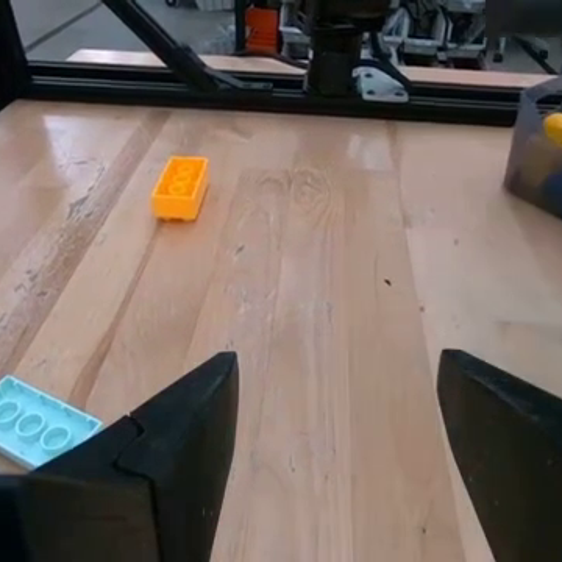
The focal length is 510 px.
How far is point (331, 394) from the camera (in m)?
0.275
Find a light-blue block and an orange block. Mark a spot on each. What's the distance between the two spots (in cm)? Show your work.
Light-blue block: at (30, 426), depth ≈ 24.3 cm
Orange block: at (180, 189), depth ≈ 39.1 cm
Gap across the image ≈ 14.8 cm
Depth gap = 39.1 - 24.3 = 14.8 cm
Straight-line distance = √(gap across the image² + depth gap²) = √(14.8² + 14.8²) = 20.9 cm
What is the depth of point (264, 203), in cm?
41.8
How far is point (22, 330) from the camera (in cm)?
30.3
